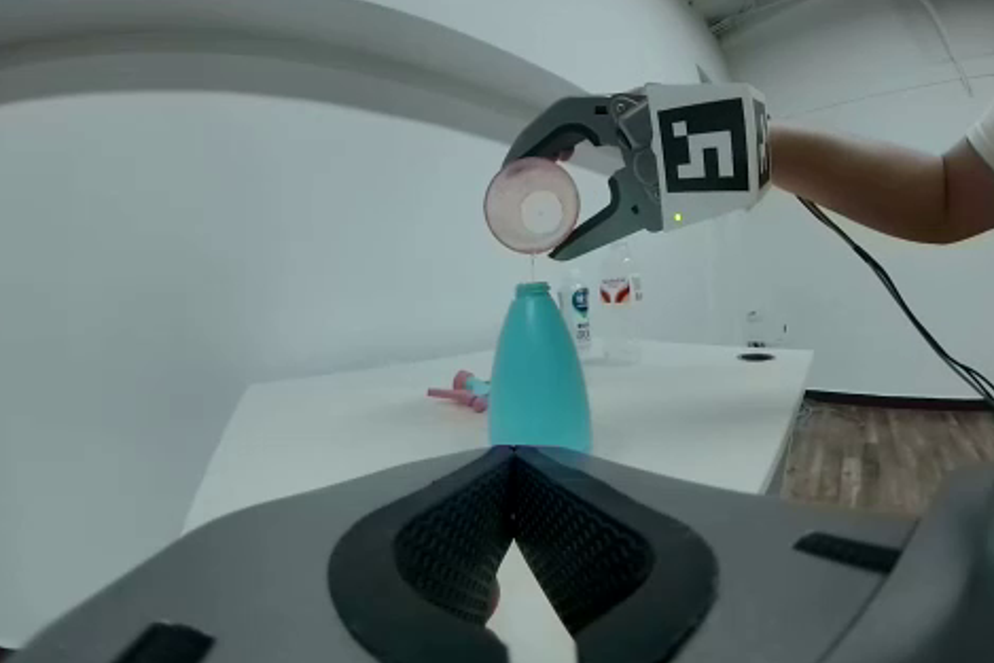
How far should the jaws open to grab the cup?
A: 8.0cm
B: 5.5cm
A
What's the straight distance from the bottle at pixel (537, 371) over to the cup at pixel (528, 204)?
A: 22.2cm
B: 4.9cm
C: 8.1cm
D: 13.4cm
D
